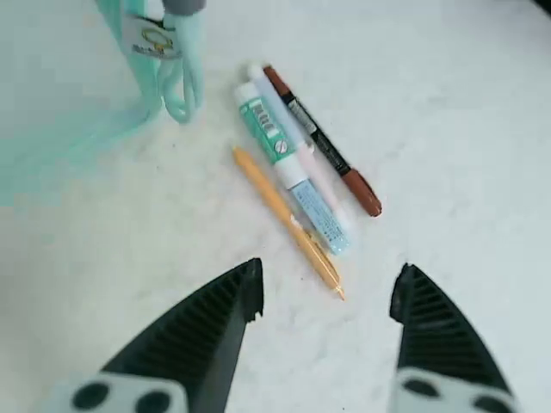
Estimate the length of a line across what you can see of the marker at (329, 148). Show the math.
Real span ~ 14.8 cm
Edges: (267, 65), (379, 214)
Span in the image = sqrt((379 - 267)**2 + (214 - 65)**2) = 186 px
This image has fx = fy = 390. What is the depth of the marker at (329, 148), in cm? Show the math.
Distance from the camera = focal length * real span / span in the image = 390 * 14.8 / 186 = 31.0 cm
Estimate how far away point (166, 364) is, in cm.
8.6
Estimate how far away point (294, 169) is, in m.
0.304
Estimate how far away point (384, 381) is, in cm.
30.9
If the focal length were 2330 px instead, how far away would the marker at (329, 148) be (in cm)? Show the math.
Distance from the camera = focal length * real span / span in the image = 2330 * 14.8 / 186 = 185.4 cm
